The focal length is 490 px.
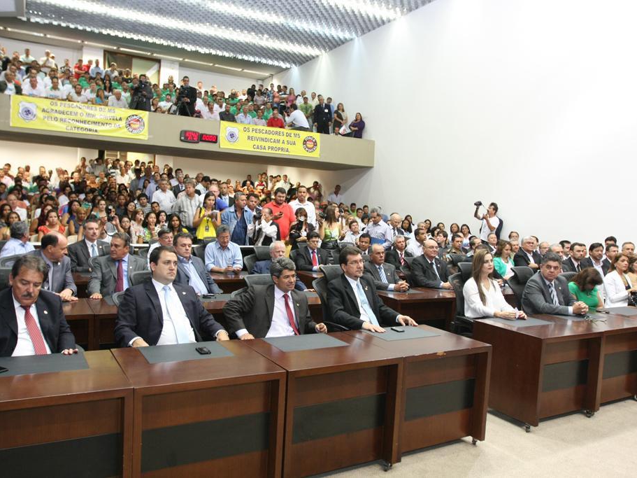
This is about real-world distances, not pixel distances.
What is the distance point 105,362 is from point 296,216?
5.69 meters

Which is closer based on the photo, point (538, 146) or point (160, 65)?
point (538, 146)

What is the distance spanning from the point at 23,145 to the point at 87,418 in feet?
44.9

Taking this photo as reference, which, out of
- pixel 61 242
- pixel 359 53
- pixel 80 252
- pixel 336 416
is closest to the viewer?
pixel 336 416

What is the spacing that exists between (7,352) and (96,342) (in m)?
1.07

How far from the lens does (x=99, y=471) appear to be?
2200 mm

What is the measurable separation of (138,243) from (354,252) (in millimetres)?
4482

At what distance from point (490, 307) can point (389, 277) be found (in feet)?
5.97

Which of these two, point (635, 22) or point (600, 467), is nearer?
point (600, 467)

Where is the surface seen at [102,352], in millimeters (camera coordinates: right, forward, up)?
(-1175, 2648, -616)

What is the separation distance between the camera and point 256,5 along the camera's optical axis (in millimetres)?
11957

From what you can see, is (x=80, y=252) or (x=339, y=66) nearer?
(x=80, y=252)

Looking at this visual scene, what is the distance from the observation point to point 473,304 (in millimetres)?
4418

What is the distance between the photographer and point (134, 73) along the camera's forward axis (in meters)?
16.2

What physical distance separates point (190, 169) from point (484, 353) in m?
13.5

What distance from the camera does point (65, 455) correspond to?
6.97 ft

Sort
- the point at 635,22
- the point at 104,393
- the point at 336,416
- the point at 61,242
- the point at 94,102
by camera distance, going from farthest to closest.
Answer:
the point at 94,102
the point at 635,22
the point at 61,242
the point at 336,416
the point at 104,393

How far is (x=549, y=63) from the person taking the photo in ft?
29.2

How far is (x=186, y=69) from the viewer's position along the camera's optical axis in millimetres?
17203

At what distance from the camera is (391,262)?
7046 millimetres

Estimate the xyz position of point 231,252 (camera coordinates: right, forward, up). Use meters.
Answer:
(-1.10, 6.22, -0.17)

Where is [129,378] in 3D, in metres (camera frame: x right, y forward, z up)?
(-0.89, 2.28, -0.65)

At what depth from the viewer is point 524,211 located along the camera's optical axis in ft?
30.3
